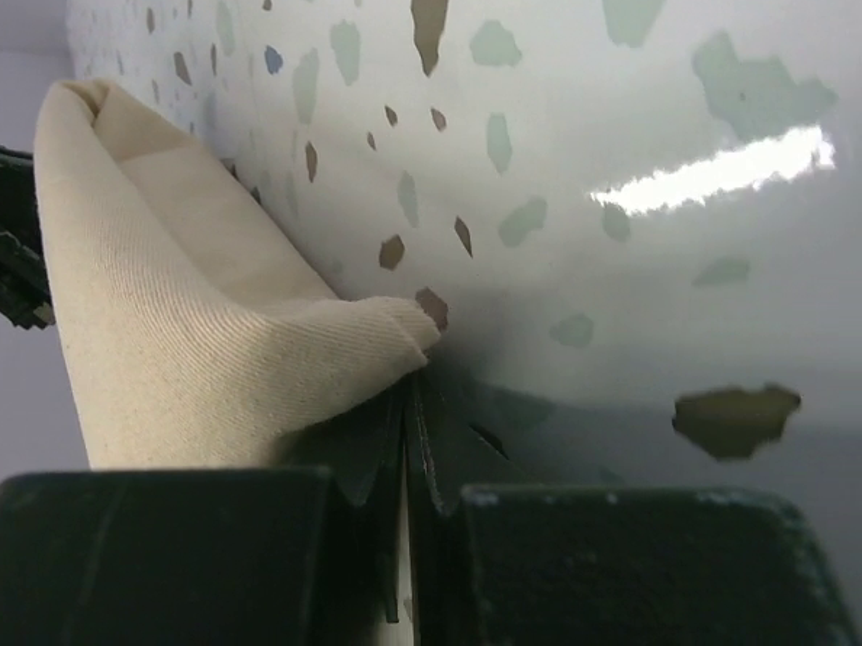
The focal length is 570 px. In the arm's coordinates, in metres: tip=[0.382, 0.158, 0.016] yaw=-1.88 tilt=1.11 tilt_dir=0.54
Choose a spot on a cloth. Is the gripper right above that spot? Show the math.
Cloth: at (209, 344)
Going straight down, the gripper lands at: (403, 375)
Offset right in the image ≈ 0.015 m (measured parallel to the ground, though from here the point appears left of the landing spot)
Offset up in the image ≈ 0.022 m
Image right, in the arm's axes = (cos(yaw), sin(yaw)) = (cos(-1.88), sin(-1.88)) = (-0.304, -0.953)
Image up, in the arm's axes = (-sin(yaw), cos(yaw)) = (0.953, -0.304)
Move = offset right * image right + offset up * image up = 0.015 * (-0.304, -0.953) + 0.022 * (0.953, -0.304) = (0.016, -0.021) m
New position = tip + move = (0.382, 0.158) + (0.016, -0.021) = (0.398, 0.137) m
Length of the move = sqrt(0.016^2 + (-0.021)^2) = 0.026 m
Lined up (within 0.02 m)? 0.026 >= 0.02, so no
